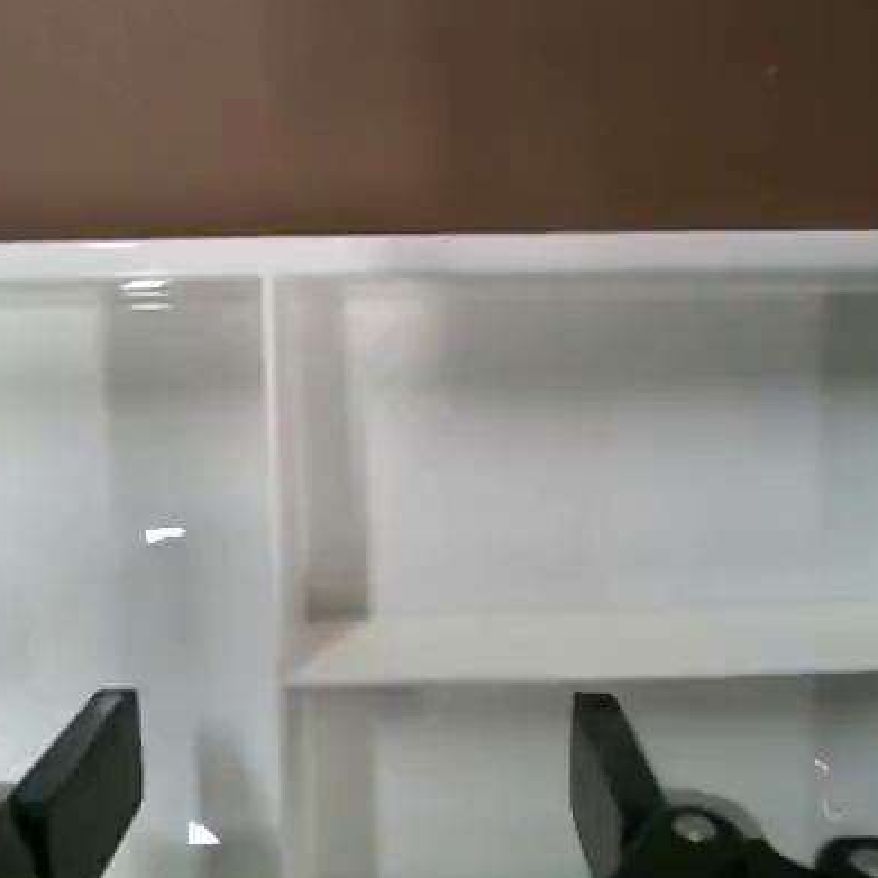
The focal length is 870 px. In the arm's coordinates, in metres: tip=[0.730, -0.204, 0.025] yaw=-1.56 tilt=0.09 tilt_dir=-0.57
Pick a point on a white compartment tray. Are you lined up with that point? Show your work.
White compartment tray: pixel (360, 499)
Going straight down, the gripper lands at: (361, 679)
Offset right in the image ≈ -0.001 m
Offset up in the image ≈ 0.037 m
Image right, in the arm's axes = (cos(yaw), sin(yaw)) = (cos(-1.56), sin(-1.56)) = (0.011, -1.000)
Image up, in the arm's axes = (-sin(yaw), cos(yaw)) = (1.000, 0.011)
Move = offset right × image right + offset up × image up = -0.001 × (0.011, -1.000) + 0.037 × (1.000, 0.011) = (0.037, 0.001) m
Target = tip + move = (0.730, -0.204) + (0.037, 0.001) = (0.767, -0.203) m
Length of the move = √(0.037² + 0.001²) = 0.037 m
Lined up (within 0.02 m)? 0.037 ≥ 0.02, so no
